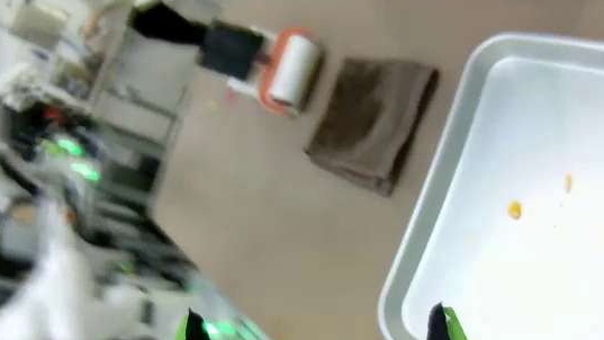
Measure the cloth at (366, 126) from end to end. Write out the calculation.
True size ≈ 17.0 cm
Opposite edges: (345, 177), (395, 61)
Size in the image = √((395 − 345)² + (177 − 61)²) = 126 px
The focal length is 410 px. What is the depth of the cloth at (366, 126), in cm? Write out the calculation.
Depth = focal length × true size / size in the image = 410 × 17.0 / 126 = 55.3 cm
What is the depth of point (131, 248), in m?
2.250
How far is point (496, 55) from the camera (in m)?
0.407
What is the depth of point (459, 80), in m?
0.451
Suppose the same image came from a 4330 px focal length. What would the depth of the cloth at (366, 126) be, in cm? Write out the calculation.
Depth = focal length × true size / size in the image = 4330 × 17.0 / 126 = 584.2 cm
